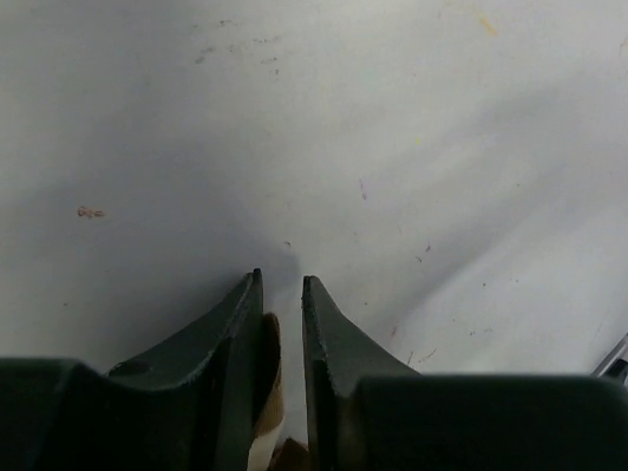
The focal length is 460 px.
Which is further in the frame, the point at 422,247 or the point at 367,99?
the point at 422,247

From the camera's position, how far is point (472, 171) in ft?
0.700

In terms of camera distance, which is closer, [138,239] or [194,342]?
[194,342]

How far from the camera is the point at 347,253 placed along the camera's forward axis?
0.178 meters

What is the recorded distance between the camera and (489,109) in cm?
20.4

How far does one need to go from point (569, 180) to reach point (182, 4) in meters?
0.259

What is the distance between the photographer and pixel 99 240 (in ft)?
0.378

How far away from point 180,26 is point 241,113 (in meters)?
0.028

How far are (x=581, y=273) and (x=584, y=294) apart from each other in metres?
0.032

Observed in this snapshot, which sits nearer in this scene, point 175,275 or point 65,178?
point 65,178

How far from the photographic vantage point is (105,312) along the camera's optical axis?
12.3cm

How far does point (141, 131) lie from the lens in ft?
0.370

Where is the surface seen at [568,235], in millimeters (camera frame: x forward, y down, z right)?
(315, 0, 172)

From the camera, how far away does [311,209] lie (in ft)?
0.518

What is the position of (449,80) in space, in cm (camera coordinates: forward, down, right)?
(18.1, -6.1, 5.3)

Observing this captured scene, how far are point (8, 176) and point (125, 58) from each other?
1.46 inches

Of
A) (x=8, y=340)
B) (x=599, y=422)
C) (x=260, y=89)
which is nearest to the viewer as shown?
(x=599, y=422)

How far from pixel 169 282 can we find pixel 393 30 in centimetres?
10.9

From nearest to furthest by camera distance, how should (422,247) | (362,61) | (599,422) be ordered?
(599,422) < (362,61) < (422,247)

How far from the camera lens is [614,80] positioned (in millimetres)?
278

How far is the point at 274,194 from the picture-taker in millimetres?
146

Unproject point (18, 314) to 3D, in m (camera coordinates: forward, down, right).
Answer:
(0.109, 0.019, -0.071)

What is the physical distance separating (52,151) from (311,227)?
8.4cm
